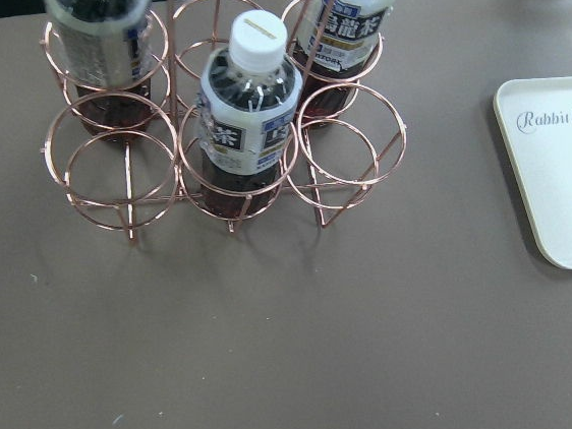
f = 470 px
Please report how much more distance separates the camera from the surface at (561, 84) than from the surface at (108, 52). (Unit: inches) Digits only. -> 8.6
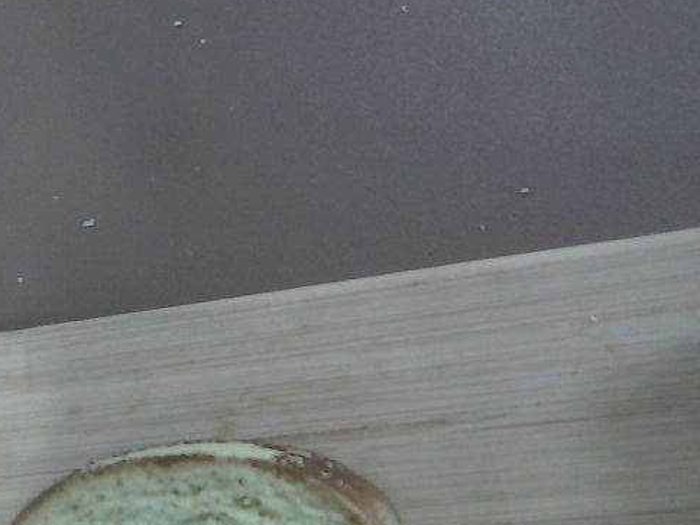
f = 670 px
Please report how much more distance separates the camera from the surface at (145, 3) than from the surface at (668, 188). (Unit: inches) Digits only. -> 1.3
